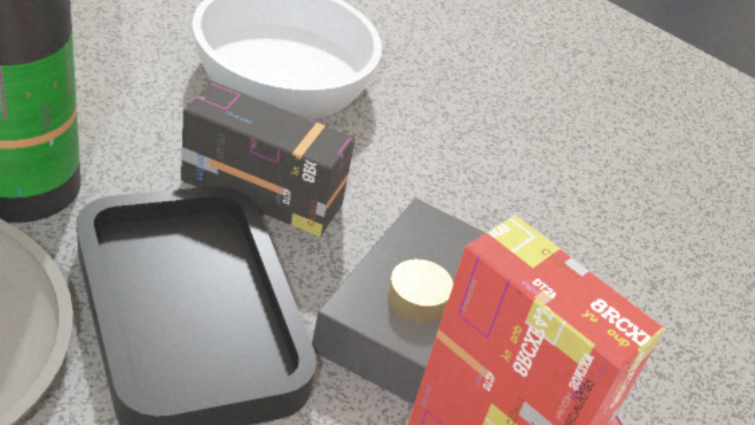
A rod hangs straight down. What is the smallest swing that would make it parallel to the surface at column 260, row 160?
approx. 0 deg
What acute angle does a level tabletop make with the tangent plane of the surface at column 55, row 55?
approx. 89 deg
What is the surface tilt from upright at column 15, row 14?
approx. 27 deg
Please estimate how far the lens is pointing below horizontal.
approx. 42 deg
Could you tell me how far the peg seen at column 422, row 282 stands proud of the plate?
approx. 0.011 m
